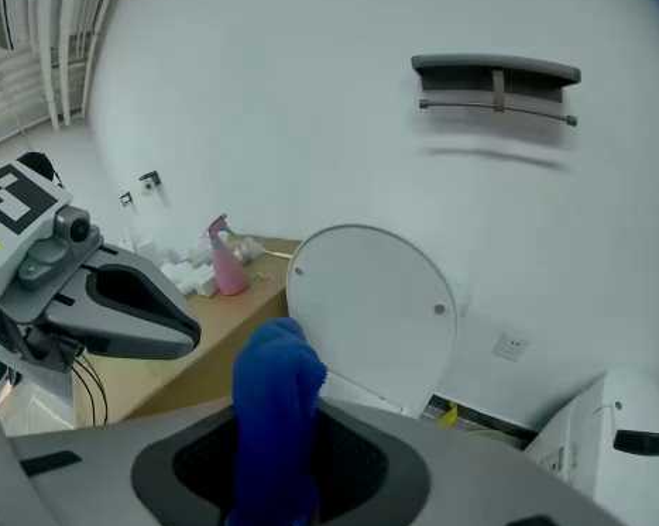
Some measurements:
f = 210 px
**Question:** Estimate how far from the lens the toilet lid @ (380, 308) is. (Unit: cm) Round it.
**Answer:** 40 centimeters.

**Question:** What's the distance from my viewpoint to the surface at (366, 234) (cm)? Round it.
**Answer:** 36 centimeters.

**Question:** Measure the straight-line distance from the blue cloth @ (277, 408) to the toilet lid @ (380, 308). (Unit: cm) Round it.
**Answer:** 35 centimeters.

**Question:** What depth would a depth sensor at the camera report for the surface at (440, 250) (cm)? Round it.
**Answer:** 55 centimeters.

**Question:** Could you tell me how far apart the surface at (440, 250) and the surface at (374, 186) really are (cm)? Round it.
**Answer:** 24 centimeters.

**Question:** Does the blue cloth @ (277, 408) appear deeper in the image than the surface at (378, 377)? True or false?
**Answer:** False.

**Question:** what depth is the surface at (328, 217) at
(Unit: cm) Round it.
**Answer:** 68 centimeters.

